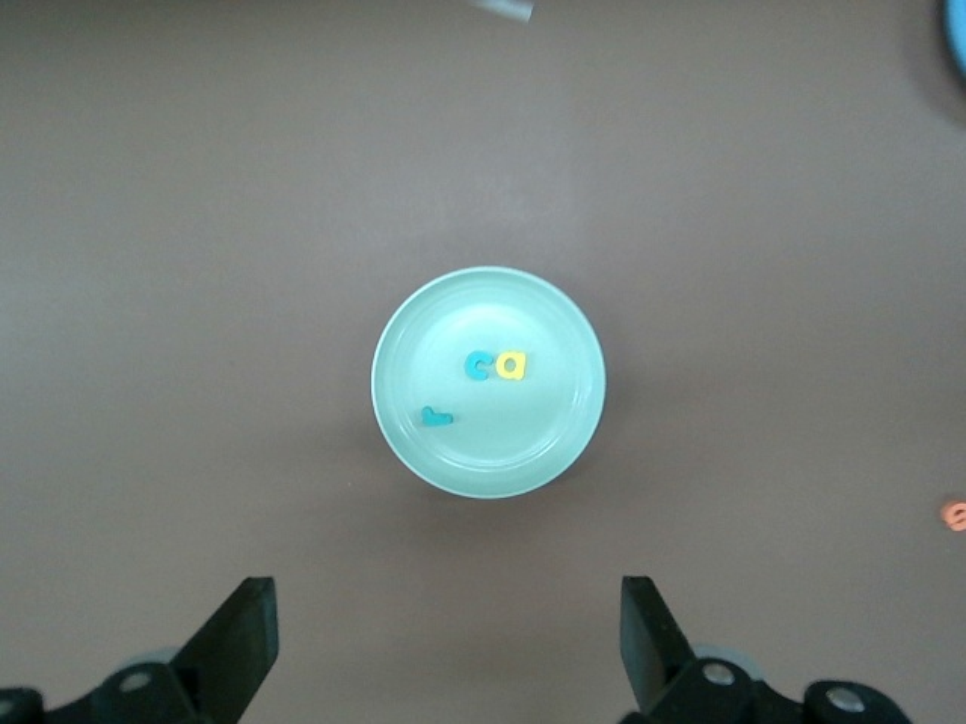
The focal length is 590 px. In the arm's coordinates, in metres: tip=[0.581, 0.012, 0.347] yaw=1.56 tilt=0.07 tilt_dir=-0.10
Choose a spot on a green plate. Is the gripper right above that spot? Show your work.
Green plate: pixel (491, 377)
Going straight down, the gripper lands at: (478, 378)
Error right in the image ≈ 0.011 m
Error up in the image ≈ 0.000 m
Image right, in the arm's axes = (cos(yaw), sin(yaw)) = (cos(1.56), sin(1.56)) = (0.011, 1.000)
Image up, in the arm's axes = (-sin(yaw), cos(yaw)) = (-1.000, 0.011)
Move = error right · image right + error up · image up = 0.011 · (0.011, 1.000) + 0.000 · (-1.000, 0.011) = (0.000, 0.011) m
New position = tip + move = (0.581, 0.012) + (0.000, 0.011) = (0.581, 0.023) m
Distance to move = √(0.000² + 0.011²) = 0.011 m
Lined up (within 0.02 m)? 0.011 < 0.02, so yes
